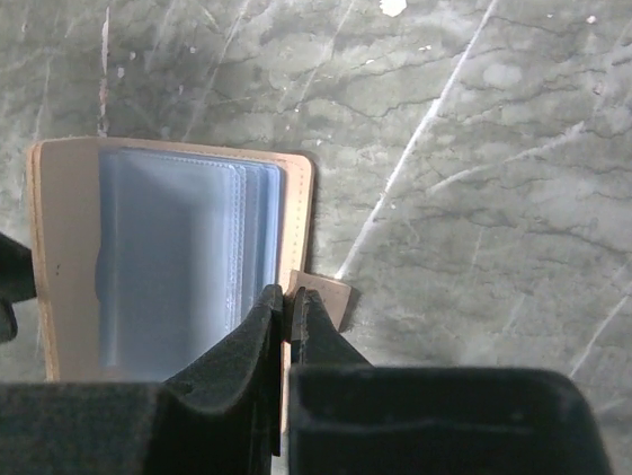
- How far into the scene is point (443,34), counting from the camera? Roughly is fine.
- The camera is 6in from point (443,34).
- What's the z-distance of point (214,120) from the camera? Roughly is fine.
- Close to 7in.
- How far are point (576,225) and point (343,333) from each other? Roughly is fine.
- It's about 3in.
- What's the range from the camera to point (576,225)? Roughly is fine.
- Around 6in.
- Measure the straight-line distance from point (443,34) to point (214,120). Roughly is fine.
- Roughly 3in.
